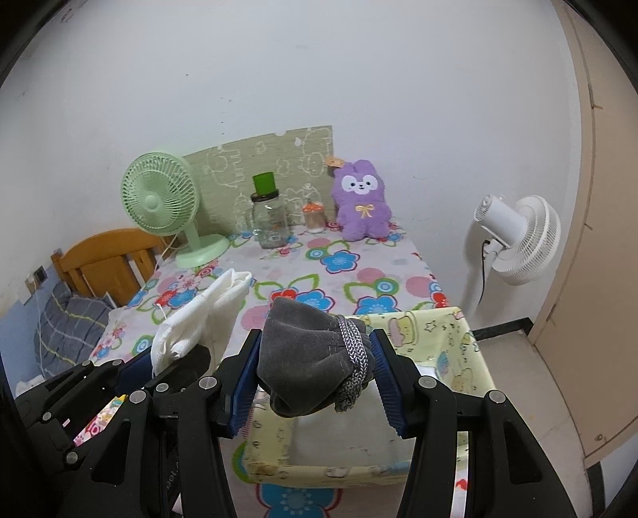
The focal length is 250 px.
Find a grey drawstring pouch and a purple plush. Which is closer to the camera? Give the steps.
Grey drawstring pouch: pixel (315, 357), depth ~ 9.9 cm
Purple plush: pixel (364, 212), depth ~ 56.0 cm
Compare the depths: 9.9 < 56.0
Closer: grey drawstring pouch
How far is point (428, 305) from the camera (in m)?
0.371
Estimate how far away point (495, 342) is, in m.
1.036
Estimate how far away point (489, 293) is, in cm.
89.5
